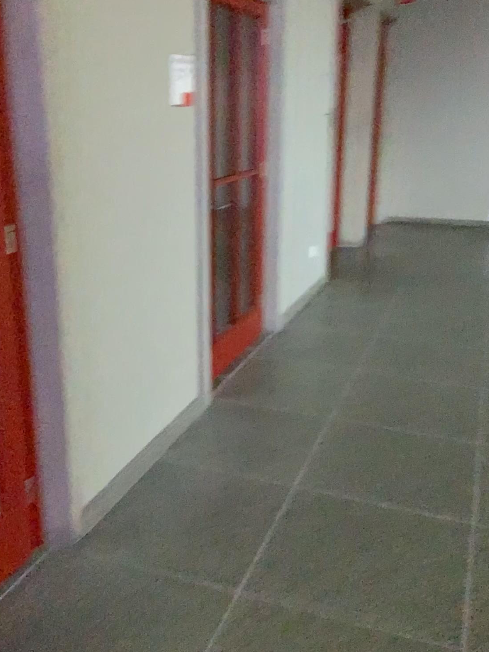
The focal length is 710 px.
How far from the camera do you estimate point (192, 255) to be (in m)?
3.44

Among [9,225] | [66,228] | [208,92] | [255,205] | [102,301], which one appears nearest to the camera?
[9,225]

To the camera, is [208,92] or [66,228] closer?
[66,228]

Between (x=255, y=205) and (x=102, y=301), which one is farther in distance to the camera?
(x=255, y=205)

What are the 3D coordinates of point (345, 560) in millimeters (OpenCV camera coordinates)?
(344, 803, 2474)

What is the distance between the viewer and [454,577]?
2394 millimetres

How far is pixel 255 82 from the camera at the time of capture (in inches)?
166

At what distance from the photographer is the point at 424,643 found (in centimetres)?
211

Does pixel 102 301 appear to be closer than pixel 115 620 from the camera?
No

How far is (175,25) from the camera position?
3.00 m

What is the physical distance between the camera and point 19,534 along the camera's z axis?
2.40m

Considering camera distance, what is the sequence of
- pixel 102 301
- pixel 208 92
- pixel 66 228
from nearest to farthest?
pixel 66 228
pixel 102 301
pixel 208 92

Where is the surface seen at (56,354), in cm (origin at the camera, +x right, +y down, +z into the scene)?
(-63, 10, 235)

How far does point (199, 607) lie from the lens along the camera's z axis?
2240mm

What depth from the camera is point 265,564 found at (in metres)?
2.45

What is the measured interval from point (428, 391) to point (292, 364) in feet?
2.70

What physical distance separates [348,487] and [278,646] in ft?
3.05

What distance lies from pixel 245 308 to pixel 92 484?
1.99 metres

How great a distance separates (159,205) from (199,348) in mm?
895

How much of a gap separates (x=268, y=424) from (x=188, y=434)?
0.40 meters

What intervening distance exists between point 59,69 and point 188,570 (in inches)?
66.9

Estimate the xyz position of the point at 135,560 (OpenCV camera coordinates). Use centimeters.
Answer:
(-37, 80, 245)

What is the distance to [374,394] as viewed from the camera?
12.5 feet
